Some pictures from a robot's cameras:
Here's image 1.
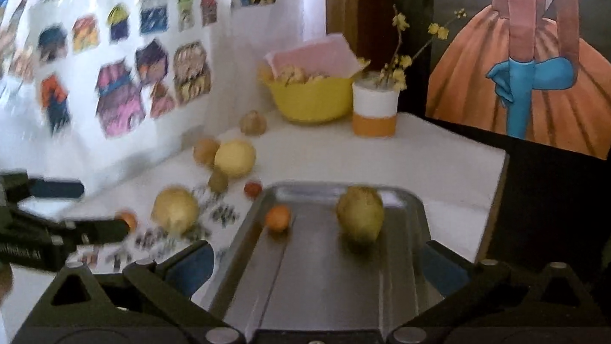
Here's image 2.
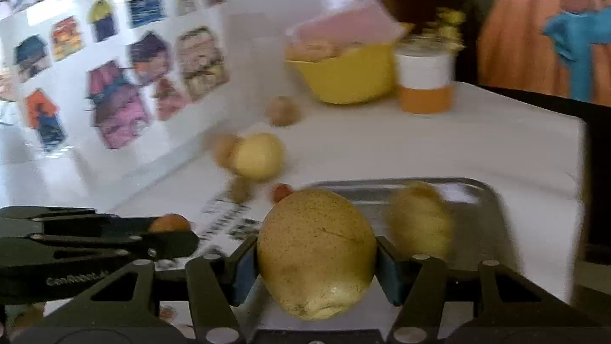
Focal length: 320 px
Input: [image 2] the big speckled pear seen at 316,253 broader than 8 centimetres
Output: no
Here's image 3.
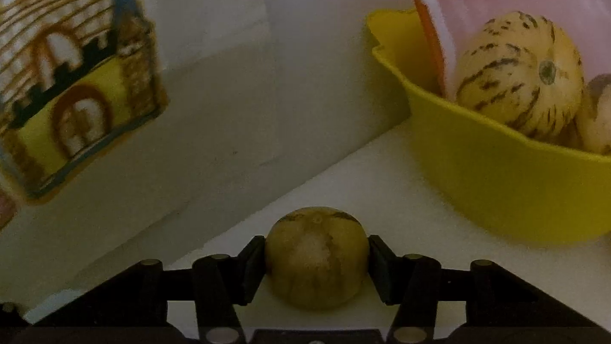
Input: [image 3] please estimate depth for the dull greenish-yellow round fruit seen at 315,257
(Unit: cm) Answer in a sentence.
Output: The distance between the camera and the dull greenish-yellow round fruit seen at 315,257 comes out to 11.5 centimetres.
